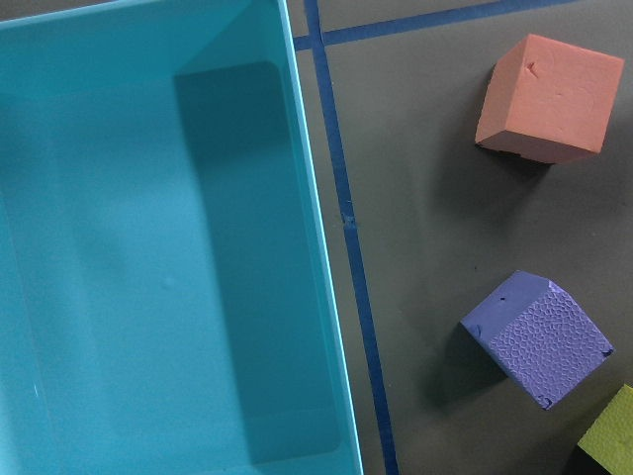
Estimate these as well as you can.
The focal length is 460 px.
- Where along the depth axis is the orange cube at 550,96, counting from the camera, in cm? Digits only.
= 28.6
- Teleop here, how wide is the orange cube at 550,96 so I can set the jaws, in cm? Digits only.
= 8.2
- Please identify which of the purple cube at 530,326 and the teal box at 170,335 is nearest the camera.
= purple cube
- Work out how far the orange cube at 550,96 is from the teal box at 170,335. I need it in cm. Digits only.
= 31.0
